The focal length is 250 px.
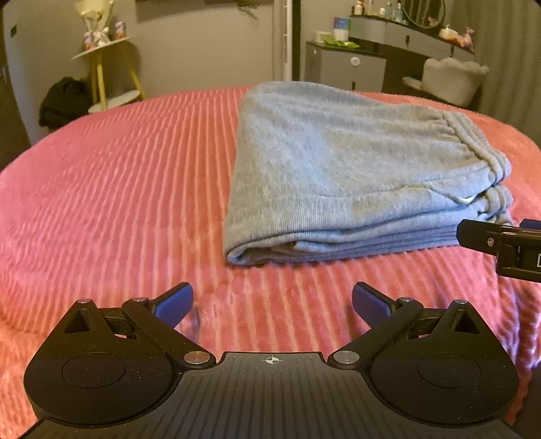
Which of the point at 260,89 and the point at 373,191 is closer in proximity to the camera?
the point at 373,191

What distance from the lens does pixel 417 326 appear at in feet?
0.257

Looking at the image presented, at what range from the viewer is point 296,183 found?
0.602 ft

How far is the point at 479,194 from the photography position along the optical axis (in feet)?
0.646

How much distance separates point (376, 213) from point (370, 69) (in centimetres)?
145.0

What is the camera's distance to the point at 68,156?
31.6cm

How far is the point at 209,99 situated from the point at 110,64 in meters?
1.588

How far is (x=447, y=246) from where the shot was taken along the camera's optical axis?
0.194 m

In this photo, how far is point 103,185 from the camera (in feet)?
0.834

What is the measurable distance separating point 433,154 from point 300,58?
1.486 meters

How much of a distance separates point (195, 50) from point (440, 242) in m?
1.840

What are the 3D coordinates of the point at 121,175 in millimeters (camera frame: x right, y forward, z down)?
(-188, 268, -61)

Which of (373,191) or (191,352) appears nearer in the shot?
(191,352)

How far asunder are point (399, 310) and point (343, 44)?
163.9 cm

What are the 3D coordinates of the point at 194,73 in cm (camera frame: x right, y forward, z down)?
(-56.0, 149.6, -106.4)

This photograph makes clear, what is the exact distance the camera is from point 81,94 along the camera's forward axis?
116.2 cm

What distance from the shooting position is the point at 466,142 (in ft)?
0.730

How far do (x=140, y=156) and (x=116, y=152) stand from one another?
0.059m

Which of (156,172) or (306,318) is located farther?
(156,172)

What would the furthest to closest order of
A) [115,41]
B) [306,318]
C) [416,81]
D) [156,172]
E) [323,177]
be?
[416,81] > [115,41] > [156,172] > [323,177] > [306,318]

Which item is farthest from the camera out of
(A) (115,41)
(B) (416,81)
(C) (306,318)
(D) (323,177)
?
(B) (416,81)

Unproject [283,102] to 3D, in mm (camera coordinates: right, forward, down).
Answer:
(10, 269, -141)

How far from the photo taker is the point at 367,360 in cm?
6.0
